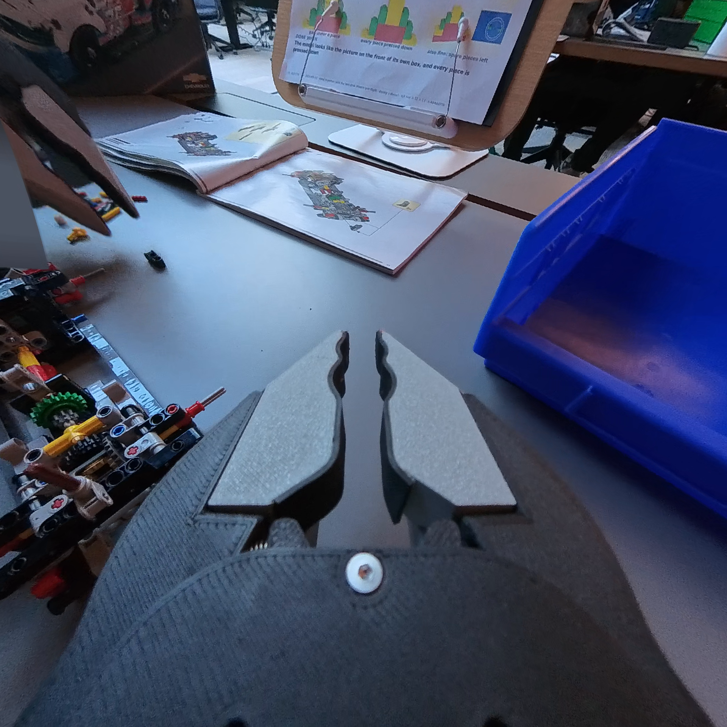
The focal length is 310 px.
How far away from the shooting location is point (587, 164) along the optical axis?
5.429ft

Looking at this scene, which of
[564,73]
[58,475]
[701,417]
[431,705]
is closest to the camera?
[431,705]

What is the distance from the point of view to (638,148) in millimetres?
243

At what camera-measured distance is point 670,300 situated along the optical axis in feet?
0.91

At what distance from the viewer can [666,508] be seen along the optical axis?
0.550 ft

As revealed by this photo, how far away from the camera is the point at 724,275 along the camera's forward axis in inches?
11.64

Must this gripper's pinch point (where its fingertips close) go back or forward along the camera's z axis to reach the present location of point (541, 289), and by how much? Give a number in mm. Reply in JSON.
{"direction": "forward", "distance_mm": 88}

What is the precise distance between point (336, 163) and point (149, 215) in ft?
0.82

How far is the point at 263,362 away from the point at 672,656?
256 millimetres

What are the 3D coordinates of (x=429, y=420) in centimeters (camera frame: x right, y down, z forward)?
(1.8, 1.6, 8.6)

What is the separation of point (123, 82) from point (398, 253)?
0.72 m

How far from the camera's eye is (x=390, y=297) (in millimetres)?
267

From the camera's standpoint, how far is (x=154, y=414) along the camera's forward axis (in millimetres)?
163

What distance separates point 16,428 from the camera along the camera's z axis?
0.18m

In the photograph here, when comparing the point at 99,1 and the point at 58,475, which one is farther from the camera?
the point at 99,1

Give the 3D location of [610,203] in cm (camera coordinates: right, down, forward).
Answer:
(22.3, -14.4, 27.5)

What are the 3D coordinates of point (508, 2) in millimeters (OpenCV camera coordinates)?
(143, -355, 300)

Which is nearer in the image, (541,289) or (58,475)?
(58,475)

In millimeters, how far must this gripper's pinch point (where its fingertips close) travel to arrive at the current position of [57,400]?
164

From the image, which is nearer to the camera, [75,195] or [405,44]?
[75,195]

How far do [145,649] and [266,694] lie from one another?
1.8cm

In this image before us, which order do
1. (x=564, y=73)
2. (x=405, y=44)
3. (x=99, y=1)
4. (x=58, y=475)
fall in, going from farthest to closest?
(x=564, y=73)
(x=99, y=1)
(x=405, y=44)
(x=58, y=475)

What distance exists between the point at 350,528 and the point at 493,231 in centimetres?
33.4

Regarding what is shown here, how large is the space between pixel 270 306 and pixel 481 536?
0.769 feet

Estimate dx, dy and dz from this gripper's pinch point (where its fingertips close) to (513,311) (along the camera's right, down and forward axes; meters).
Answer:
(0.102, -0.021, 0.054)

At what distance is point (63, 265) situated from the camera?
0.28 metres

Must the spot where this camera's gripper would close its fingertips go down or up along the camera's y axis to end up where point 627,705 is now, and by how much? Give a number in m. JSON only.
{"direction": "down", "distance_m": 0.056}
